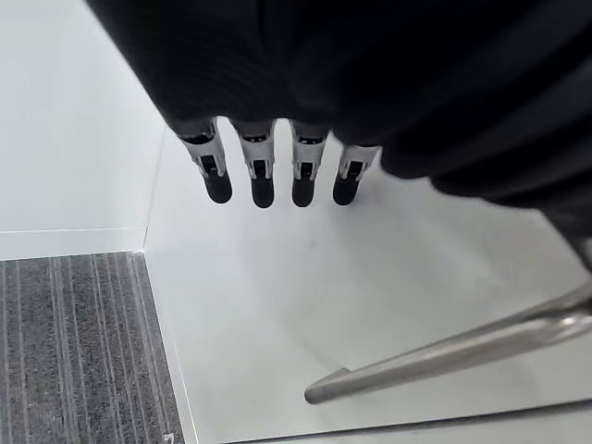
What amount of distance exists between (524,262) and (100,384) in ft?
2.129

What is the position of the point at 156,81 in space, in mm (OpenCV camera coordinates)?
(-37, -37, 72)

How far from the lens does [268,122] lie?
0.294 feet

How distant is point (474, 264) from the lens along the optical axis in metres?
0.090

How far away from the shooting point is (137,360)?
1.768ft

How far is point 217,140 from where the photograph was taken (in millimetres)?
112

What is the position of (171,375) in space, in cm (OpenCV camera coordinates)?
(-25.4, 28.5, 54.2)

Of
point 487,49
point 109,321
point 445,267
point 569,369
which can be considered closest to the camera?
point 487,49

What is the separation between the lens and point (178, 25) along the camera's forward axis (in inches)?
2.29

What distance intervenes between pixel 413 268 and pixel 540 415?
2.12 inches

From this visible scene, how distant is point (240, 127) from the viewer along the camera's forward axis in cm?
9.4

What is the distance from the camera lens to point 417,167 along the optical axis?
2.88 inches

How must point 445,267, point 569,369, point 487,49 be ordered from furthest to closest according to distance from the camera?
1. point 445,267
2. point 569,369
3. point 487,49

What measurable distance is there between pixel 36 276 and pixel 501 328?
0.727 metres

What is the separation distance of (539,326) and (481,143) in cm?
4.4

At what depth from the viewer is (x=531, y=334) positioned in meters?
0.065

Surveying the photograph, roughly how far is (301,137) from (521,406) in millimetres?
111

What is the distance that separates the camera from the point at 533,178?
0.060 meters

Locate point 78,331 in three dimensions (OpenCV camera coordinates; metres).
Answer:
(-0.416, 0.192, 0.517)

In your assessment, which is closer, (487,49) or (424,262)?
(487,49)

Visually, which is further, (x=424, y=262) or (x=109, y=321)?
(x=109, y=321)

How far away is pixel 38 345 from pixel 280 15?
0.669 m
